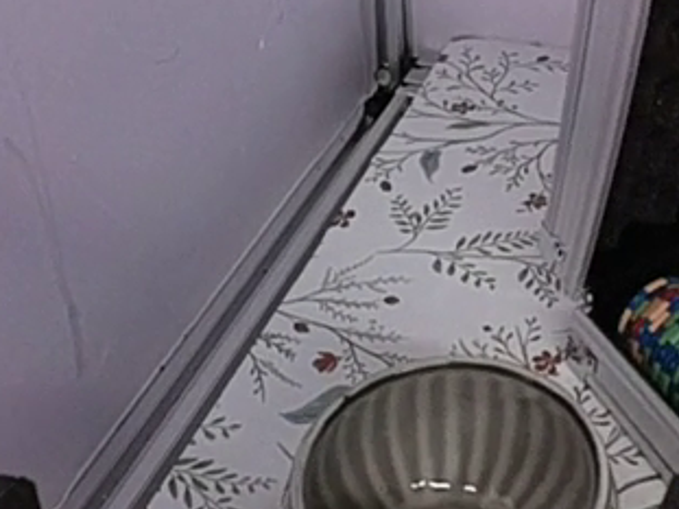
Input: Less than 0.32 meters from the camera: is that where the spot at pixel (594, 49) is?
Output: yes
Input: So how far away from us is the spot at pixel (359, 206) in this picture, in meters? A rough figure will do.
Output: about 0.41 meters
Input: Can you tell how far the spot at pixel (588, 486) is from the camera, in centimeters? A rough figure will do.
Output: about 19 centimeters
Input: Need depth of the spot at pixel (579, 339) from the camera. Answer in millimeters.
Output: about 295 millimeters
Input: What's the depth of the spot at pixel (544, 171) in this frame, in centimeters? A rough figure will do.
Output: about 41 centimeters
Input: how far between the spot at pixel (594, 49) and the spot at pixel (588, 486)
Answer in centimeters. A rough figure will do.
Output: about 13 centimeters
